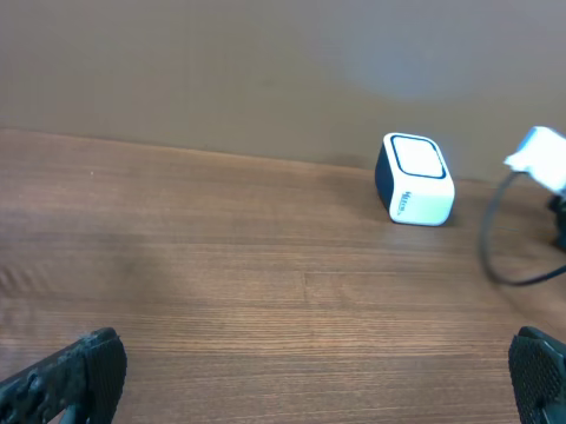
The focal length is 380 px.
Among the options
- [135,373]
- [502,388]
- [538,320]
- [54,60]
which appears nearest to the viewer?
[135,373]

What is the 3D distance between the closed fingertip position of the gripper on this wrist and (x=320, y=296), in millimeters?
282

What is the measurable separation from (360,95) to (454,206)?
229mm

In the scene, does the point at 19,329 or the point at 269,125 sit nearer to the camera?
the point at 19,329

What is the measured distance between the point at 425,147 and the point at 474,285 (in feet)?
0.712

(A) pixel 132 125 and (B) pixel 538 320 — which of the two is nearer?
(B) pixel 538 320

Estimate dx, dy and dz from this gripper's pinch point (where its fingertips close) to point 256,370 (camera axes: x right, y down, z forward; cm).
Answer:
(-2.8, 8.7, 19.9)

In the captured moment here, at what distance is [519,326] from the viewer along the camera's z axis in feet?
1.199

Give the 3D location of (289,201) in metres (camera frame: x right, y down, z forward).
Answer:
(0.010, -0.013, 0.518)

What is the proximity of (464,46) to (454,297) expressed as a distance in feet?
1.277

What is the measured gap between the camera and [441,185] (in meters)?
0.490

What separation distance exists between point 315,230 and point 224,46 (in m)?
0.291

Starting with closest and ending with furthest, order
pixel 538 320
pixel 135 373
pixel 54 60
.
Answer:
pixel 135 373
pixel 538 320
pixel 54 60

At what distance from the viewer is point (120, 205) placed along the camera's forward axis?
0.460 metres

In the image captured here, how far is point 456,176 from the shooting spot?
0.675 metres

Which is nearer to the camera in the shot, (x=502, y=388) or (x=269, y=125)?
(x=502, y=388)

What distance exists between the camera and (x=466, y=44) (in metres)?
0.550

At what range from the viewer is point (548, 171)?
40.1 centimetres

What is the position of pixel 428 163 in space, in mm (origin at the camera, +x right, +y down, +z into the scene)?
(204, -68, 517)

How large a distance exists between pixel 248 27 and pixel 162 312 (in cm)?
39.6

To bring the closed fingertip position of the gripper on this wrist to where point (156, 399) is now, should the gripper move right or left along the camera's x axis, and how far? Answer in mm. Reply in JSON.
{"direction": "left", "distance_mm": 93}

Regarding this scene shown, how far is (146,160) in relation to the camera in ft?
1.857

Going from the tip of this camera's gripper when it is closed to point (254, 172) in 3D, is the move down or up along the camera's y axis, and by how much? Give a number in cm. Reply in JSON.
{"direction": "up", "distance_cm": 9.3}

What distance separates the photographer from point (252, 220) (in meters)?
0.470

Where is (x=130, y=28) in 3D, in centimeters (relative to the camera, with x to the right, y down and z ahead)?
(-20.1, -24.4, 52.8)

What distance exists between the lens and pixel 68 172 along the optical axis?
0.507m
